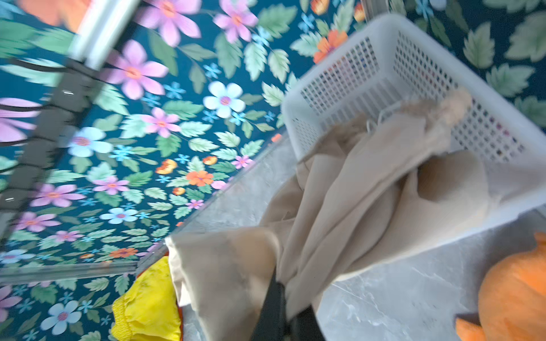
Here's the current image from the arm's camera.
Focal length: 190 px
Looking at this photo, would you say the spot at column 229, row 154 is nearer to the camera than the spot at column 437, row 33?
(A) Yes
(B) No
(B)
Which one is closer to the lens, the spot at column 198, row 121 or the spot at column 84, row 85, in this image?
(A) the spot at column 84, row 85
(B) the spot at column 198, row 121
(A)
Looking from the camera, how much further away is the spot at column 73, row 290 than the spot at column 325, row 318?
(A) 231 mm
(B) 481 mm
(C) 333 mm
(C)
